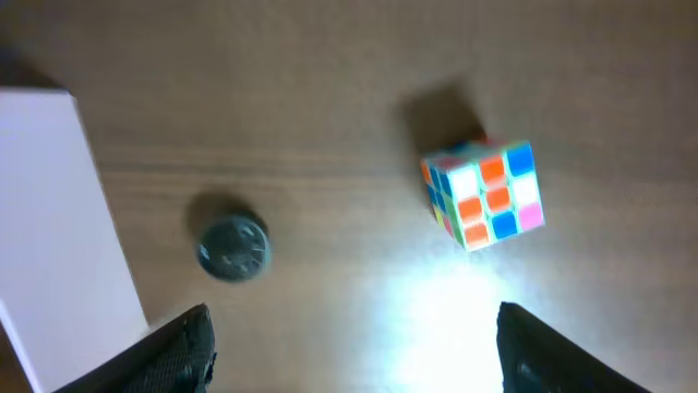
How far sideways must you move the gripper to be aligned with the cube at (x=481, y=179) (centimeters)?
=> Right by 8.4 cm
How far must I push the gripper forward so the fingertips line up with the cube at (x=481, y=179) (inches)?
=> 5.3 in
